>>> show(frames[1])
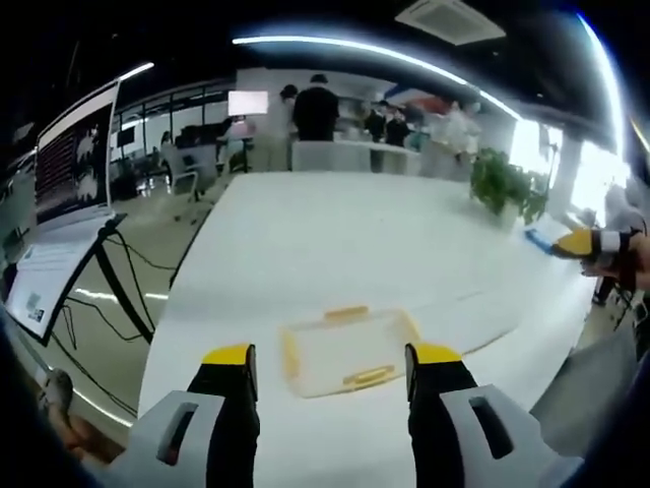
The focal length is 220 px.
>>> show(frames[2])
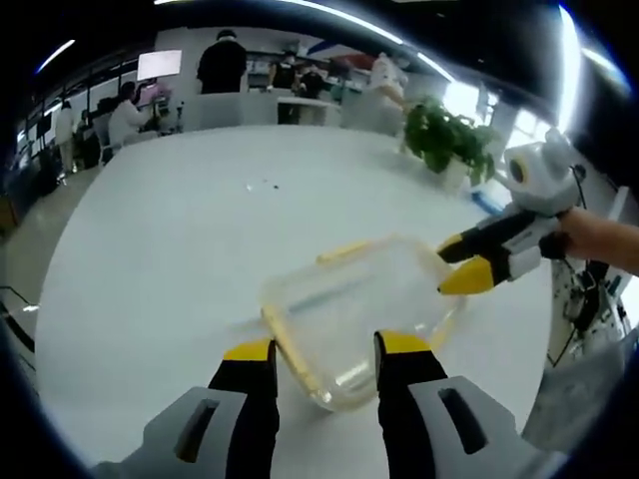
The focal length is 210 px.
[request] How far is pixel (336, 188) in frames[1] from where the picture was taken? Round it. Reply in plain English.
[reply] I'd estimate 0.9 m.
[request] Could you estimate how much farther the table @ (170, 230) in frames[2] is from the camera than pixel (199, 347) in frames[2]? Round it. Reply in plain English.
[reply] by 0.1 m
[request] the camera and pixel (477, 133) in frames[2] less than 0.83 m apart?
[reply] yep
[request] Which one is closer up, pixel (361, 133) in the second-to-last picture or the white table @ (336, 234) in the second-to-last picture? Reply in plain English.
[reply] The white table @ (336, 234) in the second-to-last picture is closer.
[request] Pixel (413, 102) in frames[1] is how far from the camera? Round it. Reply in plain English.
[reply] It's roughly 3.5 m from the lens.
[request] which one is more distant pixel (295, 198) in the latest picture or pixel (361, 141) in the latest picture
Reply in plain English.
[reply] Pixel (361, 141) in the latest picture lies farther out.
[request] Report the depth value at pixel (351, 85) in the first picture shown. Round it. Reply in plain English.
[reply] It's roughly 3.5 m from the lens.
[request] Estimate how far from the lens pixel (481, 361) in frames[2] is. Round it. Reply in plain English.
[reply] Maybe 0.2 m.
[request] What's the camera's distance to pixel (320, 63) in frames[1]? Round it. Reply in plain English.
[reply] The depth is 3.1 m.
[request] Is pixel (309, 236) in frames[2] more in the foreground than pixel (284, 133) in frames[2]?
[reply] yep
